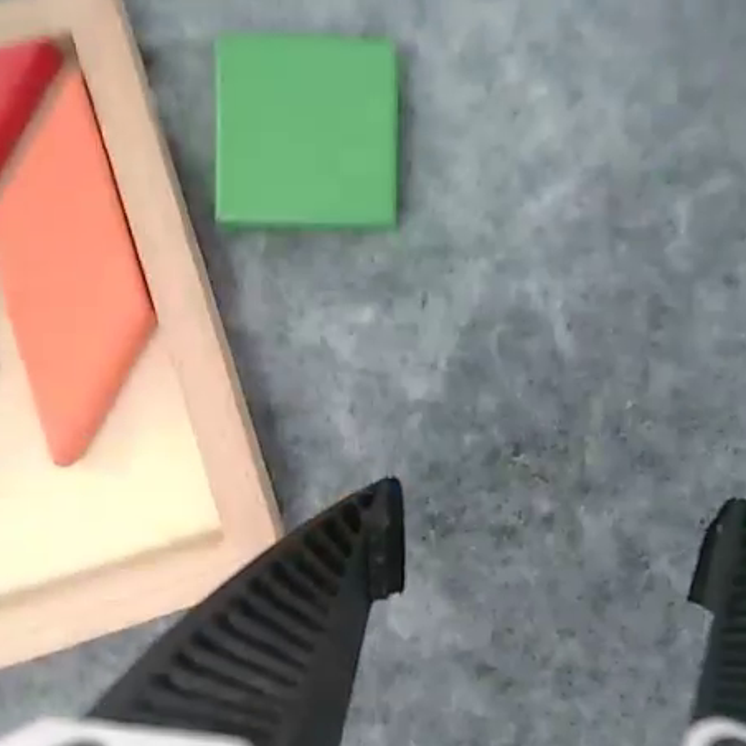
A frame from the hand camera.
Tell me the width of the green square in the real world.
About 3.6cm across.
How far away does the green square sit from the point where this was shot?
Roughly 14.7cm from the viewpoint.
